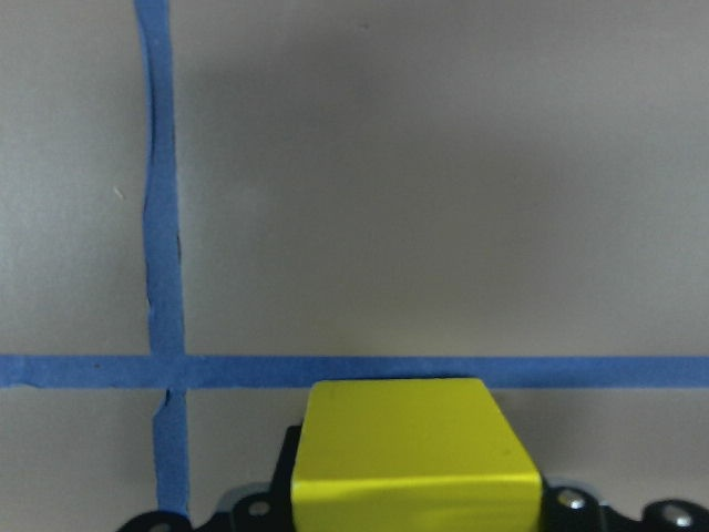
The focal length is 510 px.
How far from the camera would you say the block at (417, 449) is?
approx. 11.6 cm
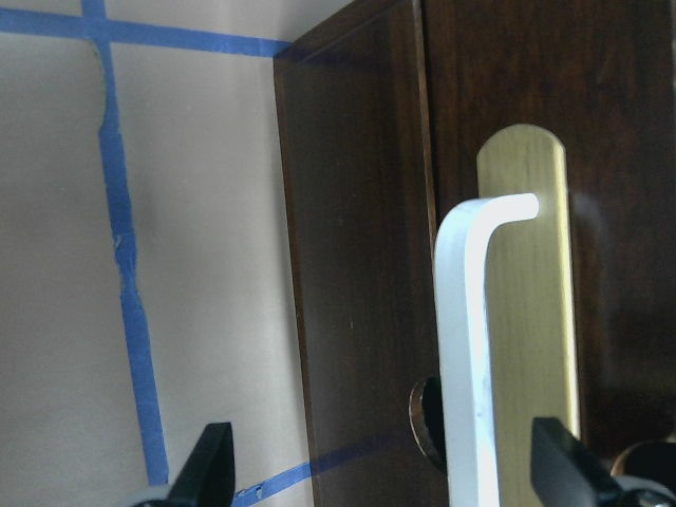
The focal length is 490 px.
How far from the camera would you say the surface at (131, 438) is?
approx. 23.5 cm
